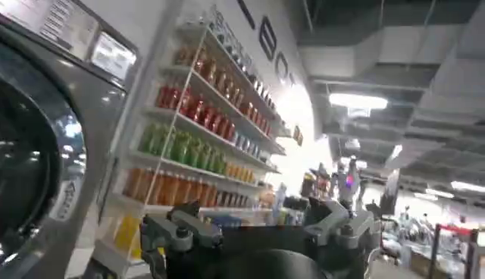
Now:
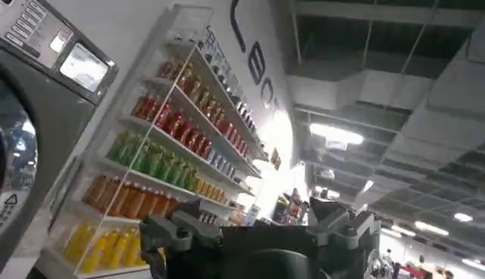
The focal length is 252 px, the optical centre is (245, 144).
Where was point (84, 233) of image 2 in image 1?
[129, 223]
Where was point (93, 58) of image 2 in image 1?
[119, 46]
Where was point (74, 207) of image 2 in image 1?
[116, 200]
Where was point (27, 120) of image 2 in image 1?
[72, 115]
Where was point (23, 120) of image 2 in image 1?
[69, 114]
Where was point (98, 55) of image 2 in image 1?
[123, 43]
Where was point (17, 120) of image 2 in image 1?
[63, 114]
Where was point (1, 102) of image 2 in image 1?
[48, 98]
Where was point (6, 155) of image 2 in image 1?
[59, 147]
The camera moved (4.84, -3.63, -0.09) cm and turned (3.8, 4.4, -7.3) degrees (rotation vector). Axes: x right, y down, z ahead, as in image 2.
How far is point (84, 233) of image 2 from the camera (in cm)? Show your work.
Match in image 1: (129, 223)
Lens distortion: small
Without the rotation = (129, 223) rotated by (-3.8, -4.4, 7.3) degrees = (91, 228)
Disparity in x = 91 - 84 = 7 px, too small to triangulate
Estimated depth: about 152.4 cm
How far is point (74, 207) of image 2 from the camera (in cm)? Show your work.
Match in image 1: (116, 200)
Lens distortion: small
Without the rotation = (116, 200) rotated by (-3.8, -4.4, 7.3) degrees = (81, 201)
Disparity in x = 81 - 74 = 7 px, too small to triangulate
Estimated depth: about 155.8 cm
